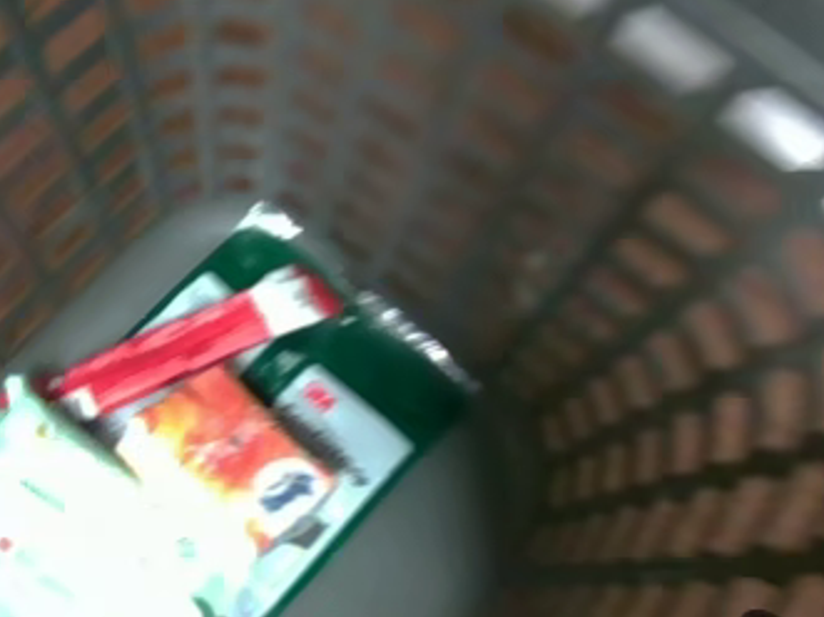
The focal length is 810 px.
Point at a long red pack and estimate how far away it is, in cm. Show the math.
Pixel: (290, 302)
Endpoints: (55, 400), (325, 284)
Apparent size = sqrt((325 - 55)^2 + (400 - 284)^2) = 294 px
Actual size ≈ 13.1 cm
Depth = focal length * actual size / apparent size = 810 * 13.1 / 294 = 36.1 cm
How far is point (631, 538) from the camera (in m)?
0.28
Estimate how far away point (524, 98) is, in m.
0.25
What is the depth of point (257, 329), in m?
0.36
